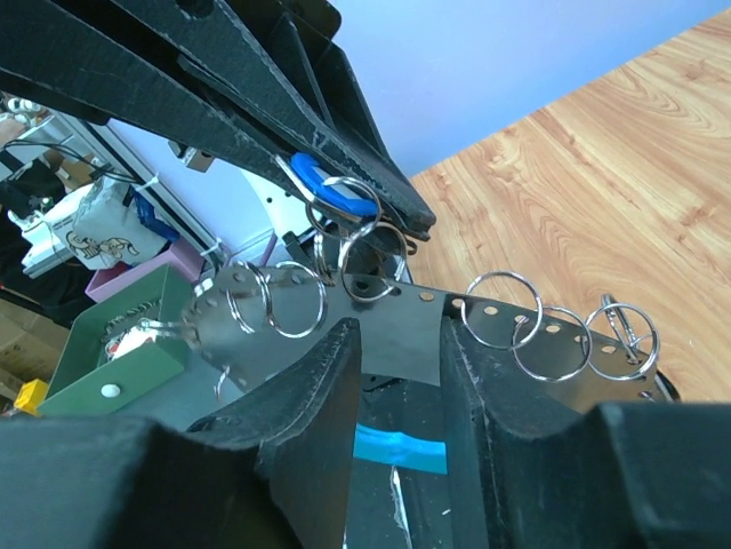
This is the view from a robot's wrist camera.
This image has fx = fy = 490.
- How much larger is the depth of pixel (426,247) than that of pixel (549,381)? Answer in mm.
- 451 mm
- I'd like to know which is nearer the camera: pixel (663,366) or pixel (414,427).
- pixel (663,366)
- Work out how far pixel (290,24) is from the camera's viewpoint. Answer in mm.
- 153 mm
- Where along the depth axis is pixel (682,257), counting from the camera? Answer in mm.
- 424 mm
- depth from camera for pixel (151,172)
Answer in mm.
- 738 mm
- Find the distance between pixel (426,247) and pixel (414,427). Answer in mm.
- 244 mm
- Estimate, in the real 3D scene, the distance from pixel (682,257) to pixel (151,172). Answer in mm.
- 691 mm
